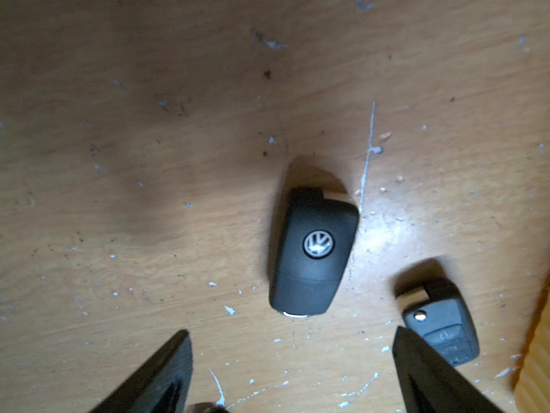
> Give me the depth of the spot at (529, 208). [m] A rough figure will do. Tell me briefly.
Along the camera's viewing axis, the spot at (529, 208) is 0.10 m out.
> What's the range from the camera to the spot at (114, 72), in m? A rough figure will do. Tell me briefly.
The distance between the lens and the spot at (114, 72) is 0.09 m.
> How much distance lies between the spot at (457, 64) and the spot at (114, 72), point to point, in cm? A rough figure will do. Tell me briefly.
A string stretched from the spot at (457, 64) to the spot at (114, 72) would measure 12 cm.
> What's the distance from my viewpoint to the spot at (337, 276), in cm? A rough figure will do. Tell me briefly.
In this image, the depth of the spot at (337, 276) is roughly 10 cm.
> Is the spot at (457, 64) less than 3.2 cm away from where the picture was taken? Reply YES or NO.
NO
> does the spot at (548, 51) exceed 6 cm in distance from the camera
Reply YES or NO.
YES
